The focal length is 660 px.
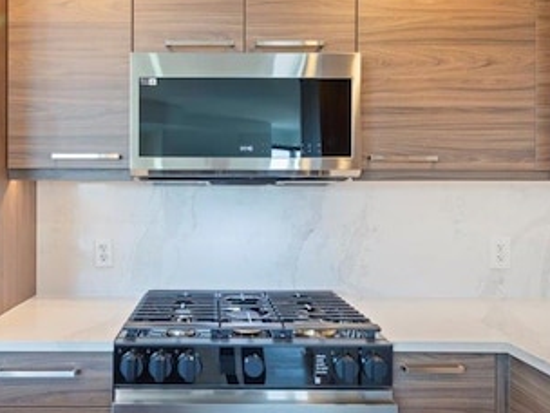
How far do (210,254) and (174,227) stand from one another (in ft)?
0.56

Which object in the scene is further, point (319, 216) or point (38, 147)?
point (319, 216)

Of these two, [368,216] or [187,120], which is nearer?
[187,120]

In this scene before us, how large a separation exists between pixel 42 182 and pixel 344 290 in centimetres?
121

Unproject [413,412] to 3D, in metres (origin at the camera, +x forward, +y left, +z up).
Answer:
(1.87, -0.38, -0.56)

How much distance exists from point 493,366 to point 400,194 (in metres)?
0.82

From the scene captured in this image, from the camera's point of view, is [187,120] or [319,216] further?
[319,216]

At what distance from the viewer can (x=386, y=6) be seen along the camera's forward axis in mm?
2207

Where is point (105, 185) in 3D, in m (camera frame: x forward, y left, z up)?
(2.44, 0.64, 0.08)

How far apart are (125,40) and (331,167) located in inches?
31.2

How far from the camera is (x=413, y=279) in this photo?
254 cm

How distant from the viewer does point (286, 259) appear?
250 cm

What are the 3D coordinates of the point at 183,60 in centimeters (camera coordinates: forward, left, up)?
(205, 29, 46)

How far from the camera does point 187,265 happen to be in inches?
97.4

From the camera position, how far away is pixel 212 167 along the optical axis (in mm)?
2080

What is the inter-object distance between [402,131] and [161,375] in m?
1.12

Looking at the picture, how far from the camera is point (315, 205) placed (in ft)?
8.20

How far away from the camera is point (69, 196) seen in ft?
7.98

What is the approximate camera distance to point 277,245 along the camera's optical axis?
2.49 m

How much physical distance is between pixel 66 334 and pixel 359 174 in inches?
41.3

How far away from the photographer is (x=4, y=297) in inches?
82.7
